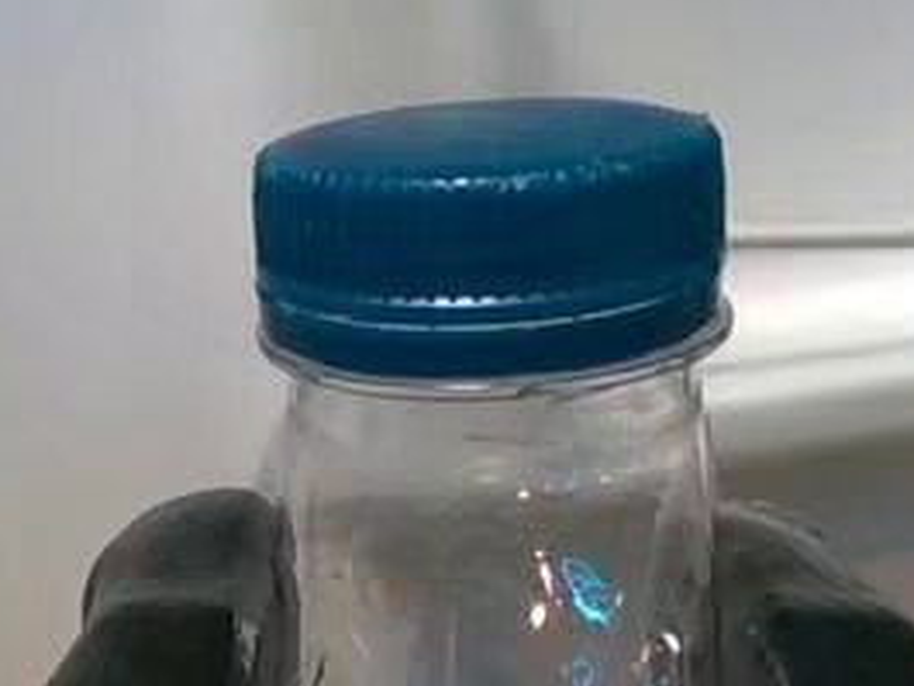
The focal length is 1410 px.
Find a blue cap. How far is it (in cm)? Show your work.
Location: (488, 232)
Opposite edges: (258, 252), (726, 229)
Apparent span = sqrt((726 - 258)**2 + (252 - 229)**2) = 469 px
Real span ~ 2.7 cm
Distance = focal length * real span / apparent span = 1410 * 2.7 / 469 = 8.1 cm
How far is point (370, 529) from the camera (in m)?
0.087
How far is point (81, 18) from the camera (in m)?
0.173
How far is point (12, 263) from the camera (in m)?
0.178
